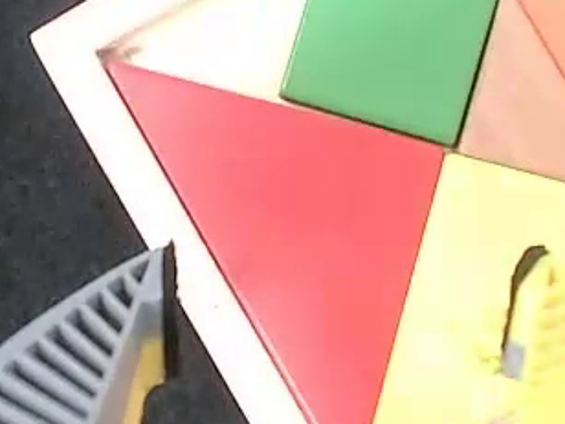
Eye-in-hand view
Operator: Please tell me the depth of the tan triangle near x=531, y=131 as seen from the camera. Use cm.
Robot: 16.4 cm.
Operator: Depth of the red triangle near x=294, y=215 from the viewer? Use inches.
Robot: 6.4 in.
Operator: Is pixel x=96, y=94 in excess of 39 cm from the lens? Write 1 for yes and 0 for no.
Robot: 0
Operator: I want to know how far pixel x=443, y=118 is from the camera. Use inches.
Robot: 6.4 in.
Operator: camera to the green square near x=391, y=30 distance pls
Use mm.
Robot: 161 mm.
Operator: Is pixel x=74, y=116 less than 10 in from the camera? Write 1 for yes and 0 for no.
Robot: 1
